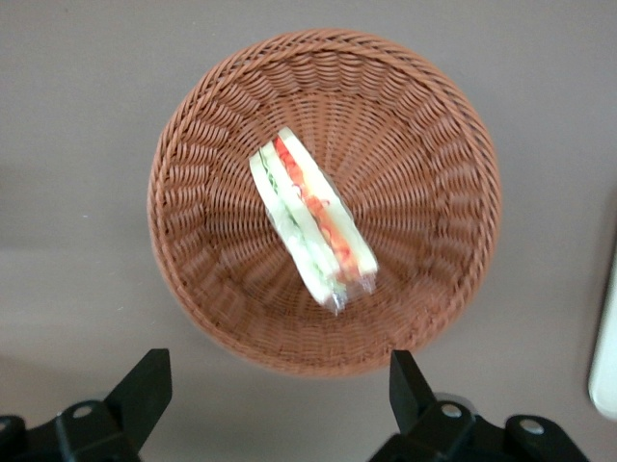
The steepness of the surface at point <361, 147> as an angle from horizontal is 3 deg.
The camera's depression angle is 78 deg.
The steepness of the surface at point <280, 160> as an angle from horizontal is 43 deg.
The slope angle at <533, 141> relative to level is 0 deg.
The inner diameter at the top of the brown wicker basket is 10.7 inches.
